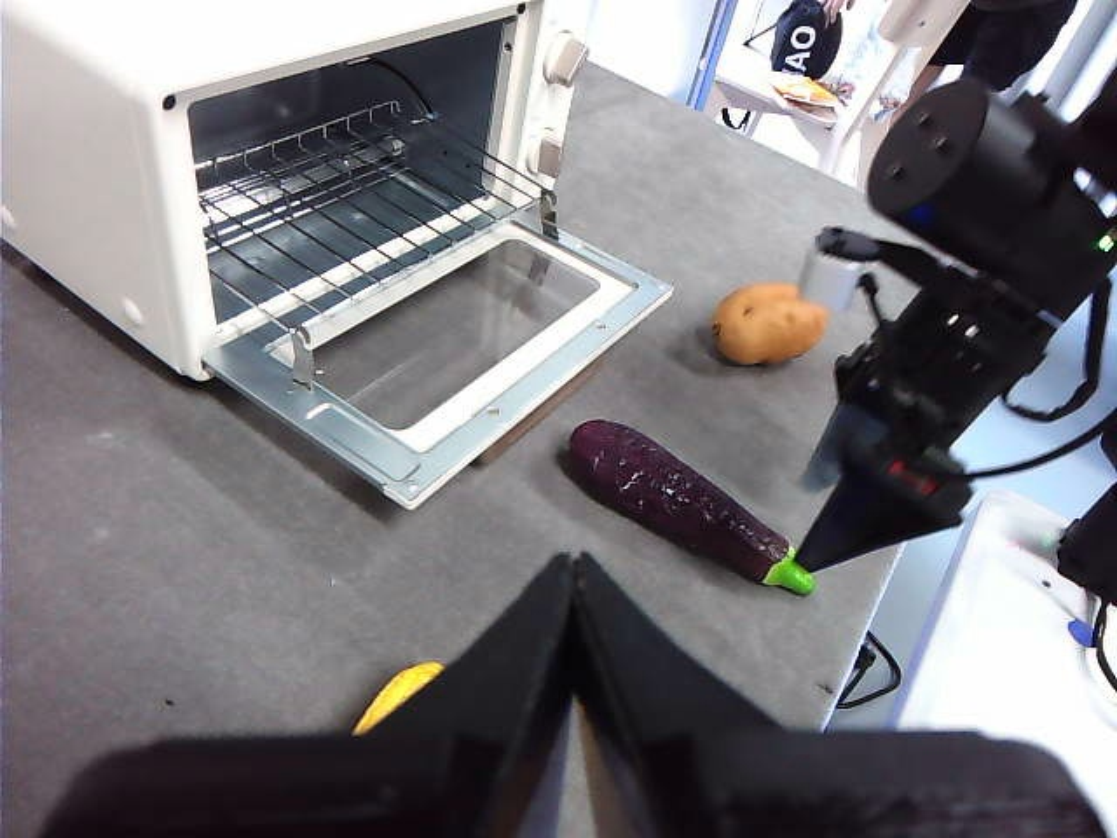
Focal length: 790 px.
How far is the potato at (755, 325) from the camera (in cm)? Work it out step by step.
True size ≈ 8.9 cm
Opposite edges: (714, 331), (828, 315)
Size in the image = √((828 - 714)² + (331 - 315)²) = 115 px
Depth = focal length · true size / size in the image = 790 · 8.9 / 115 = 61.1 cm
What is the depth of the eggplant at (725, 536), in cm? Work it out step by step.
True size ≈ 16.9 cm
Opposite edges: (573, 435), (808, 592)
Size in the image = √((808 - 573)² + (592 - 435)²) = 283 px
Depth = focal length · true size / size in the image = 790 · 16.9 / 283 = 47.2 cm
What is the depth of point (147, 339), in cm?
46.3
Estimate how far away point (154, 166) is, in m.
0.366
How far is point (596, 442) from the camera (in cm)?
49.4
